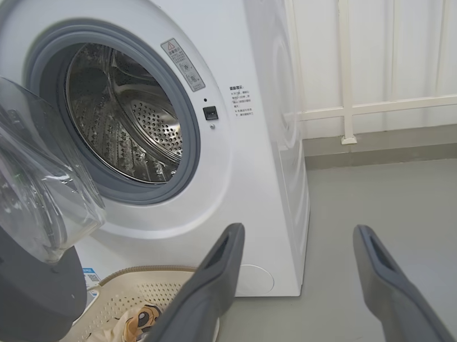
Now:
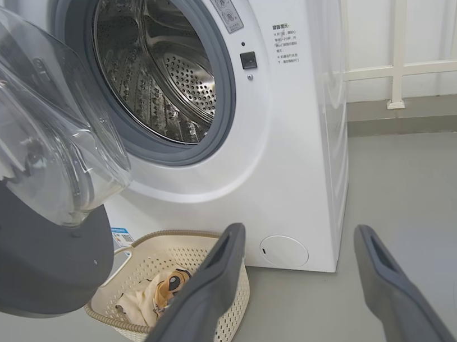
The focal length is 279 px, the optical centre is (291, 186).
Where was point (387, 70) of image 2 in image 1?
[338, 110]
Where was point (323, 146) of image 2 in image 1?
[279, 182]
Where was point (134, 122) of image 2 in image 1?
[102, 164]
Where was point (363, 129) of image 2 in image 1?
[319, 163]
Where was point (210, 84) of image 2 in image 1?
[176, 127]
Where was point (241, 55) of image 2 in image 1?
[204, 108]
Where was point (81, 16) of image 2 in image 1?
[56, 72]
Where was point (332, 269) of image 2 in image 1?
[297, 293]
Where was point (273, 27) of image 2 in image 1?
[230, 88]
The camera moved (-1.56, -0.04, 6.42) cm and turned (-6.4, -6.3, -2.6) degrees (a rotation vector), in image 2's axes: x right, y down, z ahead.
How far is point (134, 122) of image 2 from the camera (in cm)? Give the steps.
In image 1: (102, 164)
Lens distortion: small
With the camera's turn undone = (102, 164) rotated by (6.4, 6.3, 2.6) degrees = (143, 127)
Parallax in x = 143 - 134 = 9 px, too small to triangulate
Depth by eye ~ 55.1 cm
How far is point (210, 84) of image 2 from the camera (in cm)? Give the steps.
In image 1: (176, 127)
Lens distortion: small
With the camera's turn undone = (176, 127) rotated by (6.4, 6.3, 2.6) degrees = (211, 92)
Parallax in y = 92 - 84 = 8 px, too small to triangulate
Depth by eye ~ 74.0 cm
